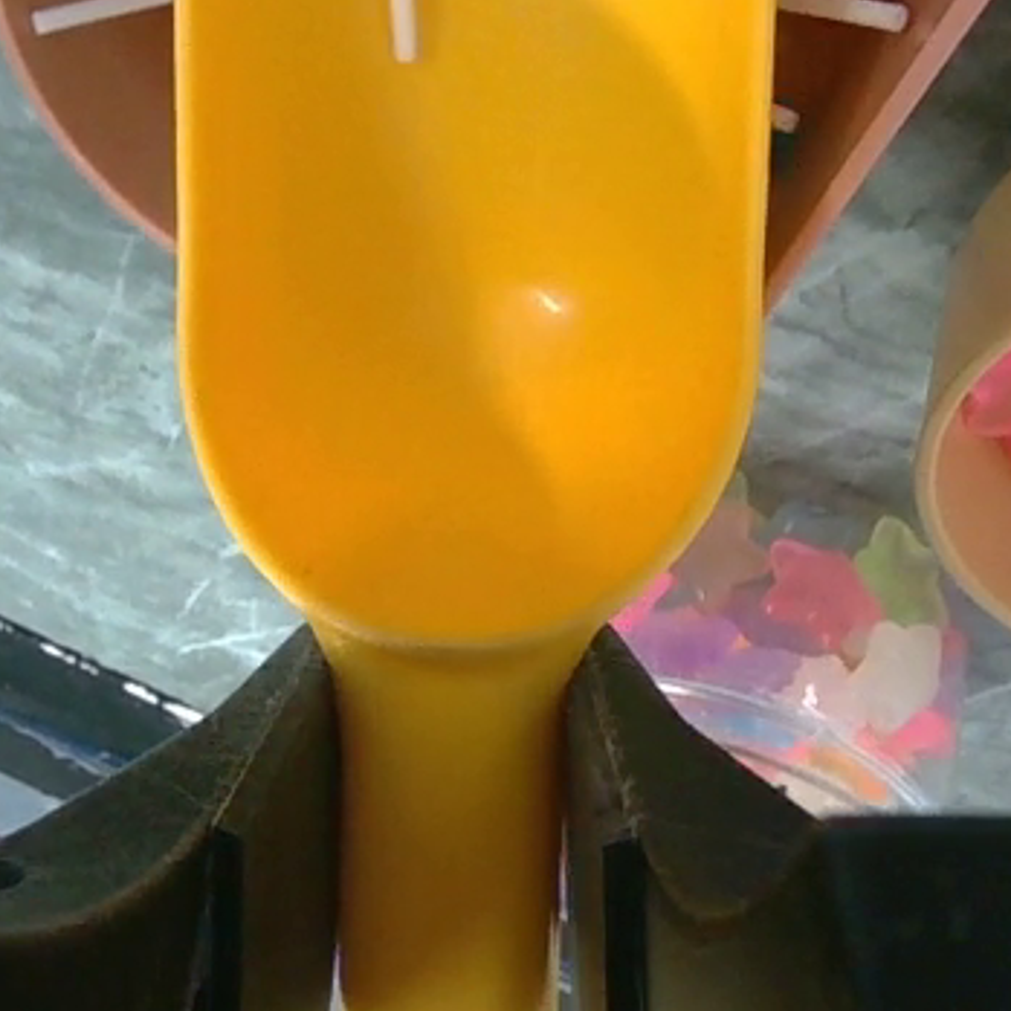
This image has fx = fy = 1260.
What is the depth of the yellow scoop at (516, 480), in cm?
12.4
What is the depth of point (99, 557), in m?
0.338
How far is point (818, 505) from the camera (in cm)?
23.1
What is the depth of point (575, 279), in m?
0.124
